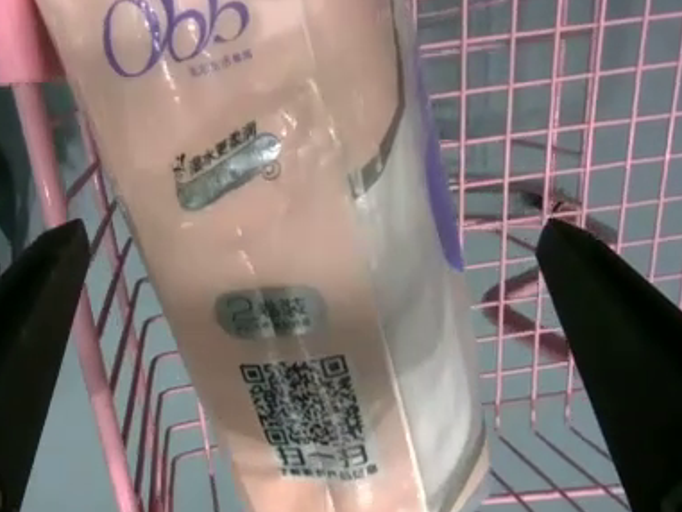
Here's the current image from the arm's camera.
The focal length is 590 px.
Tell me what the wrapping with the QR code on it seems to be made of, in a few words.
Clear, shiny plastic film
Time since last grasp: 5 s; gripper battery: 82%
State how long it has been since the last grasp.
It has been 5 seconds since the last grasp.
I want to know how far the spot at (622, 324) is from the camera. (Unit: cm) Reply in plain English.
The distance between the camera and the spot at (622, 324) comes out to 10.4 cm.
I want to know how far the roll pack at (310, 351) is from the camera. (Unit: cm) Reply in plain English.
The roll pack at (310, 351) is at a depth of 14.3 cm.
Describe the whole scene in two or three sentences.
A plastic-wrapped package with peach and white areas and purple lettering stands in a pink wire basket or cart. Two dark gripper fingers reach in from the left and right edges of the photo. A grey-blue surface shows through the wire mesh.
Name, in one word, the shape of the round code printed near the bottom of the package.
Square
